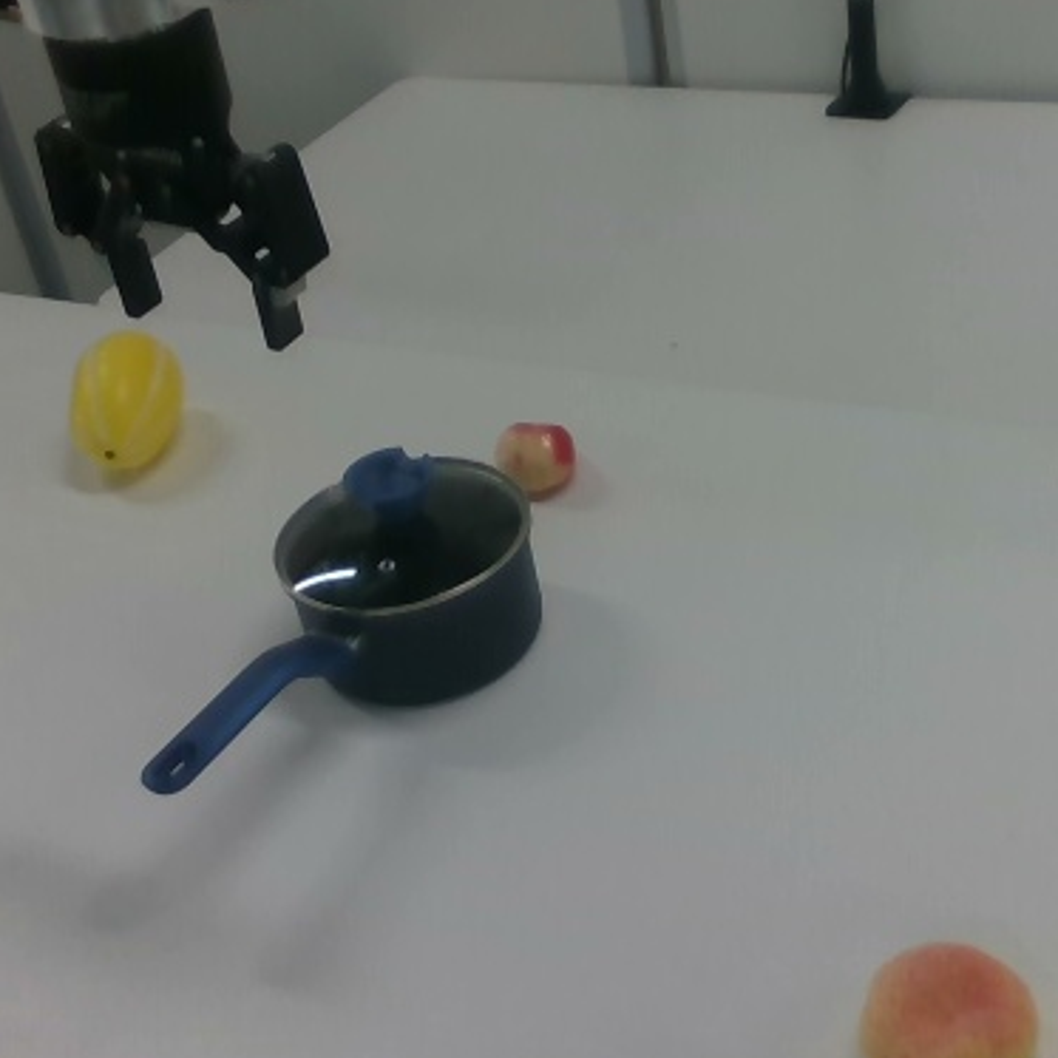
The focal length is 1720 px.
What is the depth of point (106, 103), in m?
0.763
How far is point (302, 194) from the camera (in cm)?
80.3
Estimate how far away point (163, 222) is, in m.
0.830
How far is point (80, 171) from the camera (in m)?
0.848
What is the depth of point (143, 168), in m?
0.814
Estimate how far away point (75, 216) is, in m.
0.859
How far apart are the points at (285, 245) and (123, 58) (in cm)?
10.8
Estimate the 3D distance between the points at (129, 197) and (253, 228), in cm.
6.1
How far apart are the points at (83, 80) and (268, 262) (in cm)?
11.6
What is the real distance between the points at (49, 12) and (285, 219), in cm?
13.4
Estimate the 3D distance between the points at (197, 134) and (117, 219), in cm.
8.0
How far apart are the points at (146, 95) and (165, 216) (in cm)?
7.9
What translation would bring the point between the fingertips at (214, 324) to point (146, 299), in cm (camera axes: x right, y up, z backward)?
-3.9, 1.4, -1.5
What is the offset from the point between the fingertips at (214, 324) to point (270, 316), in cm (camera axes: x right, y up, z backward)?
3.7, 0.1, 4.0
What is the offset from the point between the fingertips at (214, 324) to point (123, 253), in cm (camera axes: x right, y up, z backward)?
-4.5, 3.5, 0.5
